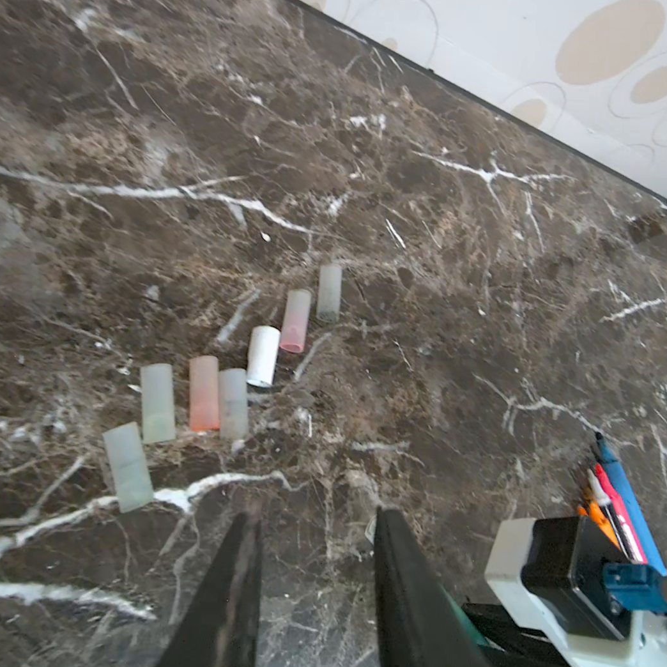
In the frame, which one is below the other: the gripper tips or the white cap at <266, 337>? the gripper tips
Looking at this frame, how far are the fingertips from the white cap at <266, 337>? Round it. 16 cm
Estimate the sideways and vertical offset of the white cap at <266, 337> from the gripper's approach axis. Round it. left: 3 cm, down: 5 cm
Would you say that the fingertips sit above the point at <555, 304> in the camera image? no
